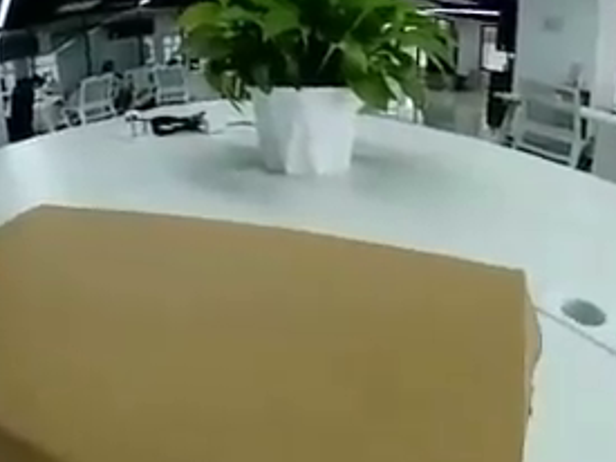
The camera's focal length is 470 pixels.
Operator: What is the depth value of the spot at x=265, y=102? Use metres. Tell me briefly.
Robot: It's 0.635 m away.
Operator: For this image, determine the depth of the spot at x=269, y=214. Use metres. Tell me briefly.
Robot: It's roughly 0.525 m from the lens.
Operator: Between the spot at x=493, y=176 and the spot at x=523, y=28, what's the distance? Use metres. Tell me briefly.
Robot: It's about 5.107 m.
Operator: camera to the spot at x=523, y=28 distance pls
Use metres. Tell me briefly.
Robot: It's roughly 4.709 m from the lens.
